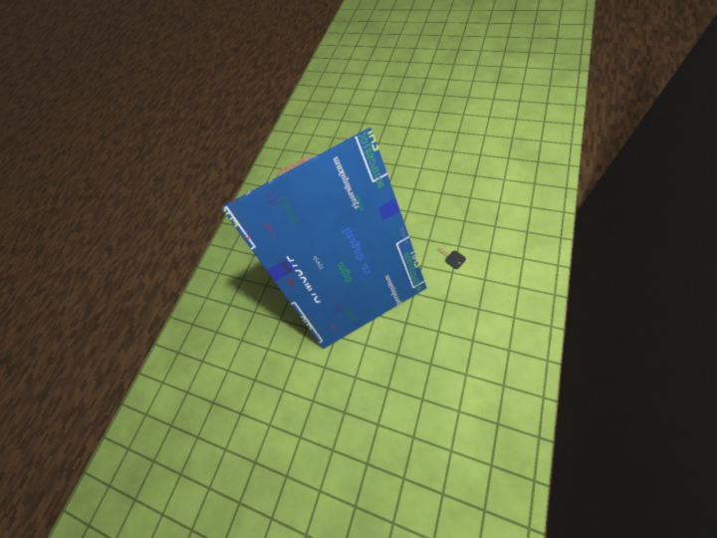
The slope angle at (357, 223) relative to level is 64 deg.
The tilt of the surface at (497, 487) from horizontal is 0 deg.
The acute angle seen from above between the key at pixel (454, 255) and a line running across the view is 45 deg.
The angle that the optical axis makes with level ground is 63 deg.
